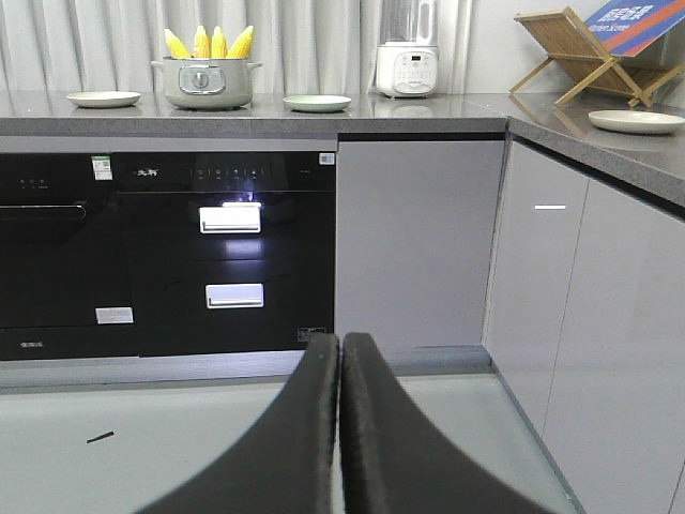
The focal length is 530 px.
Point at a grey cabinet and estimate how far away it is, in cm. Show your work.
Pixel: (419, 247)
Edge pixels: (336, 244), (490, 247)
Size in pixels = √((490 - 336)² + (247 - 244)²) = 154 px
Physical size ≈ 45.9 cm
Distance from the camera = focal length · physical size / size in pixels = 530 · 45.9 / 154 = 158.0 cm
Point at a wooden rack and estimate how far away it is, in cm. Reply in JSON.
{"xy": [578, 54], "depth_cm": 169.3}
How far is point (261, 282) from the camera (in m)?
1.575
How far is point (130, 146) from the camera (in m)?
1.394
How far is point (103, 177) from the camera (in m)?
1.418
